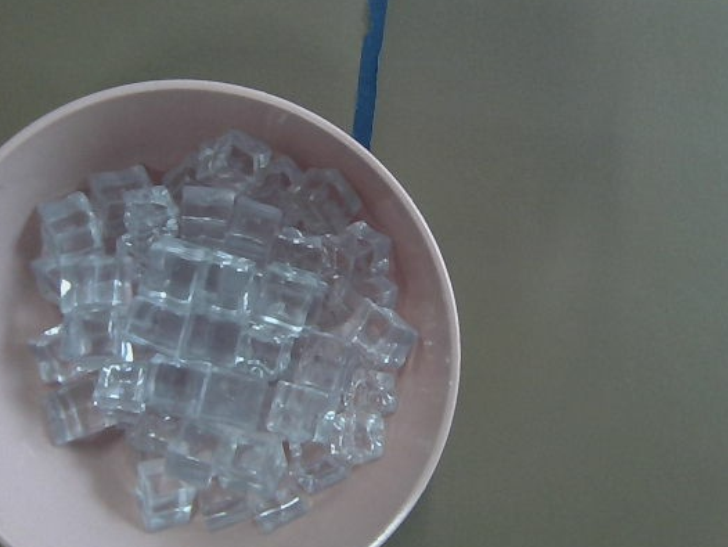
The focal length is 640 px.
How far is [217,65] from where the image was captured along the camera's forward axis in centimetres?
32.6

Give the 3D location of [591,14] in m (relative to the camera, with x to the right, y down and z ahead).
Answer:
(0.115, -0.131, 0.315)

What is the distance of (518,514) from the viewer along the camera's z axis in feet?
1.105

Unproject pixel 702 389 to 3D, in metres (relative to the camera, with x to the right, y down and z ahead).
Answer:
(0.176, 0.061, 0.328)

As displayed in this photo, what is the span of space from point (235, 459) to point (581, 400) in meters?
0.176

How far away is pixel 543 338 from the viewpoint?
329 mm

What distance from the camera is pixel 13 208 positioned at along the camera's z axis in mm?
263

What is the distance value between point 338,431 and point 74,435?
0.382 feet

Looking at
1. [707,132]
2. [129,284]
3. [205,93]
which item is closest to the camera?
[205,93]

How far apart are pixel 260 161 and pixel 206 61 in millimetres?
80

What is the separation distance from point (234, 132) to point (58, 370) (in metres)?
0.131

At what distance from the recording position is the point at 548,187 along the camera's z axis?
1.059ft

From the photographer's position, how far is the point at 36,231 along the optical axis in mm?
282

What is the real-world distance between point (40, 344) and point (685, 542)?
334 mm

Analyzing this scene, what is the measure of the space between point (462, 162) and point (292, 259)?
10.5 cm

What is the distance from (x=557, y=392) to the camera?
331mm

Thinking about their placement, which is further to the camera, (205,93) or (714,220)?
(714,220)

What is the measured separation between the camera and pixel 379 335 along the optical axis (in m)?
0.287

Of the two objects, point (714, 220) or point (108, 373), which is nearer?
point (108, 373)

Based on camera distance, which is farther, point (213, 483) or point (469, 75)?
point (469, 75)

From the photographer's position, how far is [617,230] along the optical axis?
32.3 centimetres

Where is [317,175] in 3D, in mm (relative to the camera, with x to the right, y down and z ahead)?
(-20, -43, 280)

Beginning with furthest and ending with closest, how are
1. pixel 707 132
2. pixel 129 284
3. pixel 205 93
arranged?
pixel 707 132 → pixel 129 284 → pixel 205 93
